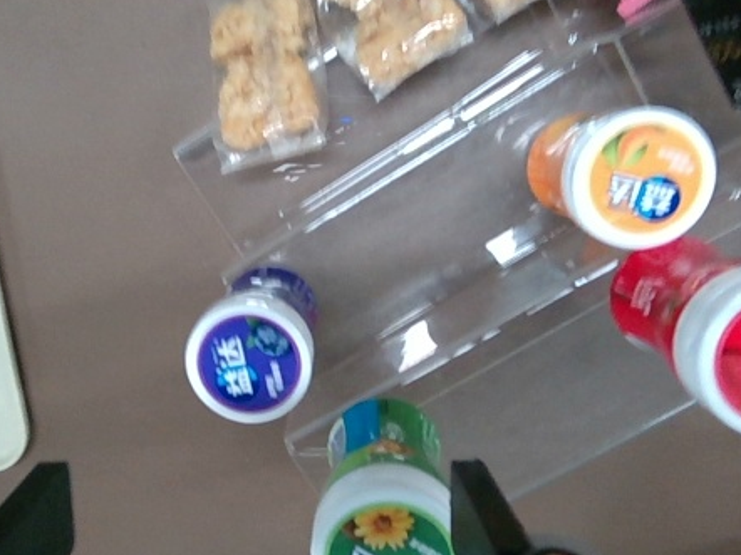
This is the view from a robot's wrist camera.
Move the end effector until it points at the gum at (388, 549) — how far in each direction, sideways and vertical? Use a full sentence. To aim the arm at the gum at (388, 549), jog it 0.037 m to the right and 0.058 m down.
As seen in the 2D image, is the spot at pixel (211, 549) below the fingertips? Yes.
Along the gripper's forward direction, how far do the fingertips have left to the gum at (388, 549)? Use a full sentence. Along the gripper's pointing direction, the gum at (388, 549) lies ahead of the fingertips by 0.058 m.
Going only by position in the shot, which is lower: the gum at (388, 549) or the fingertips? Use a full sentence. In the shot, the gum at (388, 549) appears lower than the fingertips.
